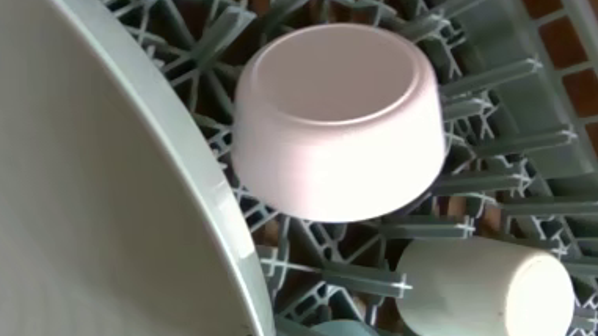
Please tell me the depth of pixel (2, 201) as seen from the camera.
10.6 cm
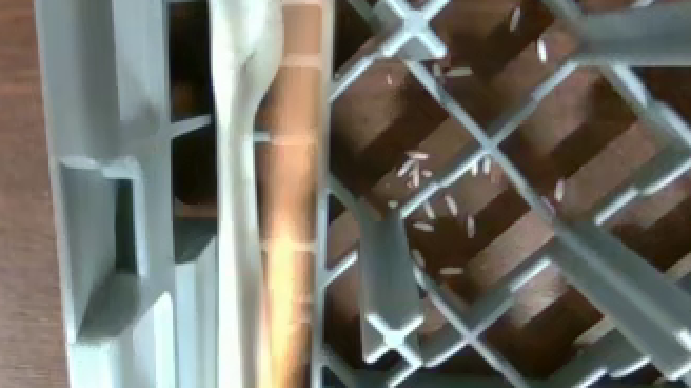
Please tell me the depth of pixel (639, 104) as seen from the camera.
19.7 cm
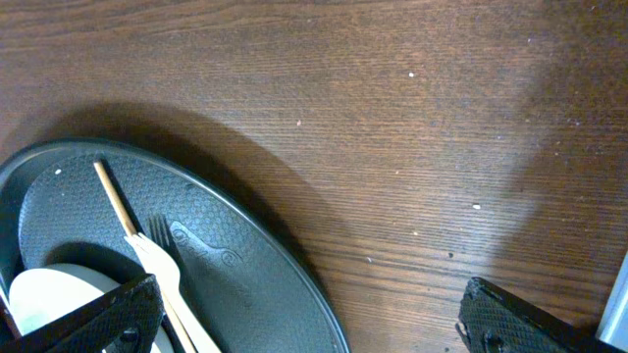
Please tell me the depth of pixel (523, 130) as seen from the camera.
15.2 cm
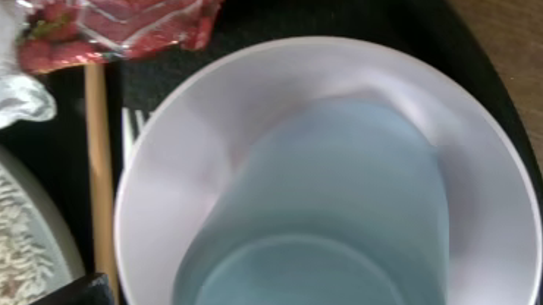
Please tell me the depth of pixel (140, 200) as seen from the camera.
14.7 cm
